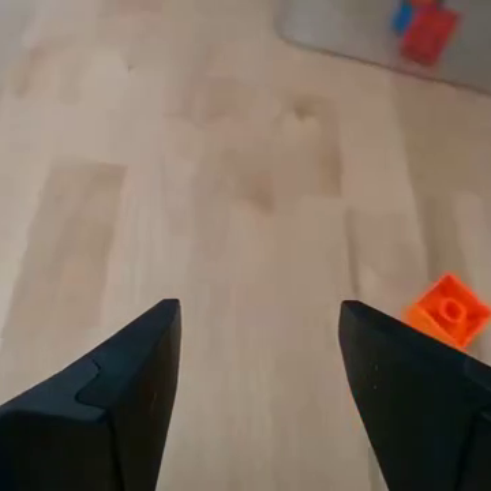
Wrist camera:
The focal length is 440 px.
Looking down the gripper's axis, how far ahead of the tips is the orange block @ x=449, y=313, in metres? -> 0.111 m
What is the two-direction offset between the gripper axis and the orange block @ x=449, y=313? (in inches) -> right 4.4 in, then down 2.2 in
